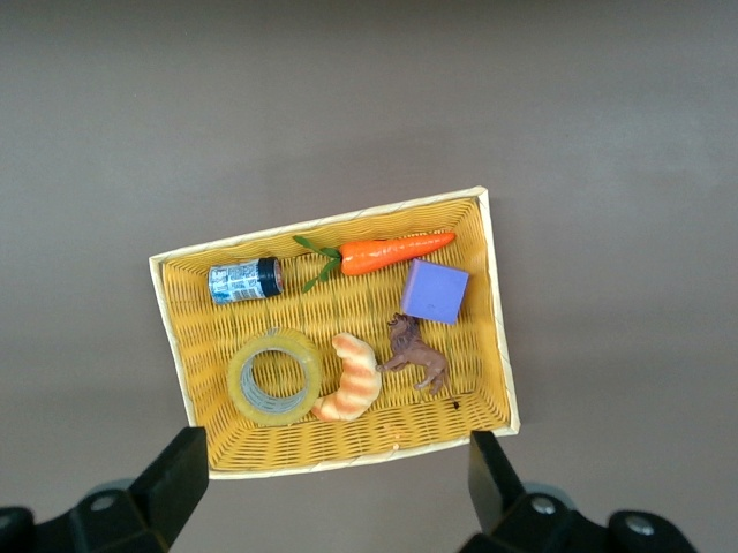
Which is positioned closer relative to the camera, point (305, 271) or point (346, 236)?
point (346, 236)

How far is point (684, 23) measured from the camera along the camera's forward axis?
53.3 cm

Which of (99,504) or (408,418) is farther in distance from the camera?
(408,418)

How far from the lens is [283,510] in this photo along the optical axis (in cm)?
59.7

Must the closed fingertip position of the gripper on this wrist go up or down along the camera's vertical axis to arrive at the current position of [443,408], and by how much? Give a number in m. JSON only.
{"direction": "down", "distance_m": 0.104}

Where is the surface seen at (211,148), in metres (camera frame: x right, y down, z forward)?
(-0.199, -0.162, 0.552)

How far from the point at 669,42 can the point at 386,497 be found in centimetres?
67.4

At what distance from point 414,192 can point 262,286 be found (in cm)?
21.7

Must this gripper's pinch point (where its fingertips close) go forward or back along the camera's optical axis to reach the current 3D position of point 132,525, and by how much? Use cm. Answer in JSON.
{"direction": "back", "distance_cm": 6.5}

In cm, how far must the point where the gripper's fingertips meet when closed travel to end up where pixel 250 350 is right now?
38.2

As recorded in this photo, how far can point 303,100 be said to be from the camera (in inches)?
21.47

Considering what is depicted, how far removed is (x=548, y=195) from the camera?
0.554 metres

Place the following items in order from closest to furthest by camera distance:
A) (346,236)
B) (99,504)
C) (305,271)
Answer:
(99,504) < (346,236) < (305,271)

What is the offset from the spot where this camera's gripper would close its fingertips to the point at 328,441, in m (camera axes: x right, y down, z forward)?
(-0.044, 0.145, 0.392)

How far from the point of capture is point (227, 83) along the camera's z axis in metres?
0.544

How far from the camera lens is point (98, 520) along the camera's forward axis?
0.099 meters

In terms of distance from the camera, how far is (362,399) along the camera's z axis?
0.544m

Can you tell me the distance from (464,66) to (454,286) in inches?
10.64

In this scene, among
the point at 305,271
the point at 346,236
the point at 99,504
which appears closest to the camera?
the point at 99,504

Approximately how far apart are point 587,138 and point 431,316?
295mm

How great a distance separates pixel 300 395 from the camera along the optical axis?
0.549 m

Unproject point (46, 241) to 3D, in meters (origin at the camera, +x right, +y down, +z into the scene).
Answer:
(-0.416, -0.047, 0.565)

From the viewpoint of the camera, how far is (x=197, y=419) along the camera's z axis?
53.8cm

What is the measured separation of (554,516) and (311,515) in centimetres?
57.7

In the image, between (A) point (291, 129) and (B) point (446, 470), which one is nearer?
(A) point (291, 129)

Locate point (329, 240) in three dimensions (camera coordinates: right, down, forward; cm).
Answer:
(-5.0, -4.5, 52.9)

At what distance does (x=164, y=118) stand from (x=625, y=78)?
0.569 metres
